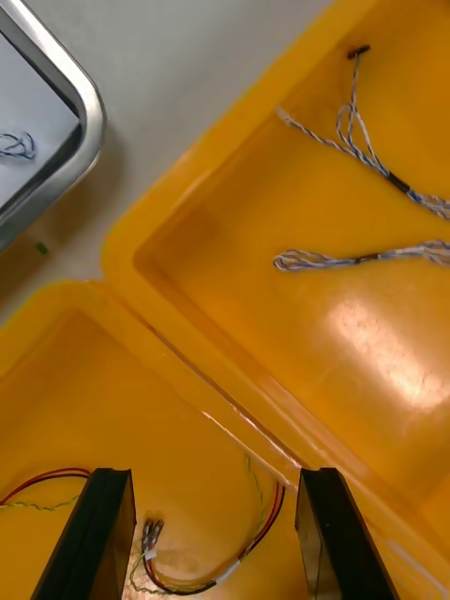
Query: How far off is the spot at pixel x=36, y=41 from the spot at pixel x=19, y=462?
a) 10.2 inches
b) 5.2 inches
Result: a
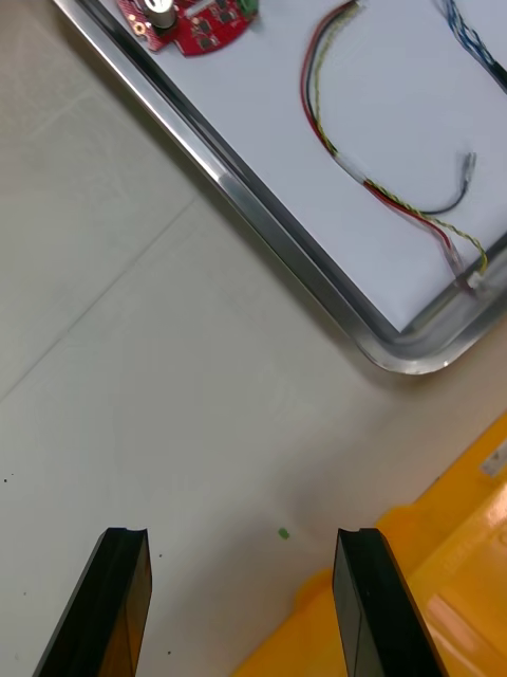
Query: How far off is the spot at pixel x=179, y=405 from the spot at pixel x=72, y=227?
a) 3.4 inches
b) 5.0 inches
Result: b
